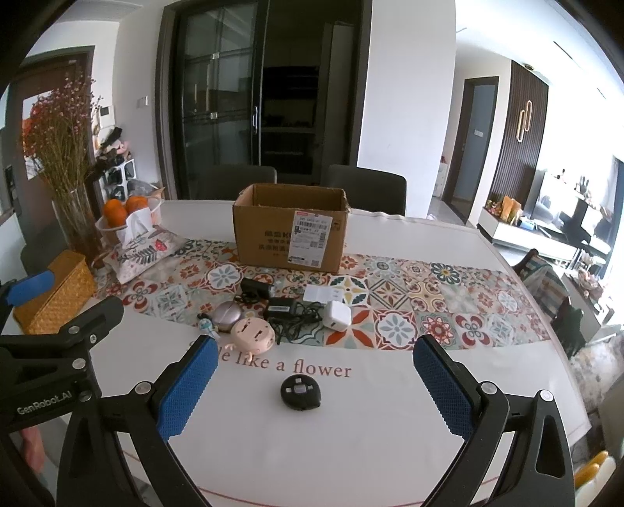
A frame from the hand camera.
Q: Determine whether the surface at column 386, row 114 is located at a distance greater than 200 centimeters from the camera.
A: Nope.
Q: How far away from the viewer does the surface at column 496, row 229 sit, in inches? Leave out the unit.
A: 80
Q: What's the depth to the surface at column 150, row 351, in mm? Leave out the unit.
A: 340
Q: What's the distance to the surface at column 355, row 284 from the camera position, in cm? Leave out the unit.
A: 53
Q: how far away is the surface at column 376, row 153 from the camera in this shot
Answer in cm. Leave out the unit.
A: 147
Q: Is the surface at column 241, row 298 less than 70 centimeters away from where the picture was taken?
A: Yep.
